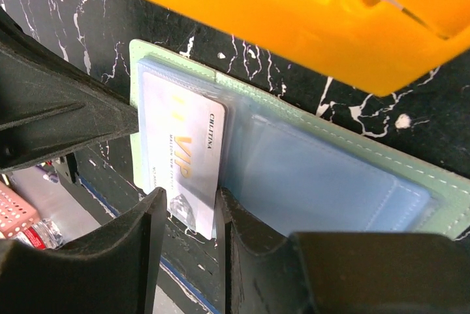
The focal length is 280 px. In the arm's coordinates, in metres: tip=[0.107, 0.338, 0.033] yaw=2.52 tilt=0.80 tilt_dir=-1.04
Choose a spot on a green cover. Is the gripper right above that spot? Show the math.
Green cover: pixel (456, 192)
Going straight down, the gripper lands at: (197, 187)
Error right in the image ≈ 0.097 m
Error up in the image ≈ 0.042 m
Image right, in the arm's axes = (cos(yaw), sin(yaw)) = (cos(2.52), sin(2.52)) = (-0.813, 0.582)
Image up, in the arm's axes = (-sin(yaw), cos(yaw)) = (-0.582, -0.813)
Move = error right · image right + error up · image up = 0.097 · (-0.813, 0.582) + 0.042 · (-0.582, -0.813) = (-0.103, 0.022) m
Target = tip + move = (0.107, 0.338) + (-0.103, 0.022) = (0.004, 0.360) m
Length of the move = √((-0.103)² + 0.022²) = 0.105 m
Lined up (within 0.02 m)? 0.105 ≥ 0.02, so no
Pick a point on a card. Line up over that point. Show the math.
Card: pixel (181, 116)
Going straight down, the gripper lands at: (197, 187)
Error right in the image ≈ -0.010 m
Error up in the image ≈ 0.038 m
Image right, in the arm's axes = (cos(yaw), sin(yaw)) = (cos(2.52), sin(2.52)) = (-0.813, 0.582)
Image up, in the arm's axes = (-sin(yaw), cos(yaw)) = (-0.582, -0.813)
Move = error right · image right + error up · image up = -0.010 · (-0.813, 0.582) + 0.038 · (-0.582, -0.813) = (-0.014, -0.037) m
Target = tip + move = (0.107, 0.338) + (-0.014, -0.037) = (0.093, 0.301) m
Length of the move = √((-0.014)² + (-0.037)²) = 0.040 m
Already lined up (within 0.02 m)? 0.040 ≥ 0.02, so no
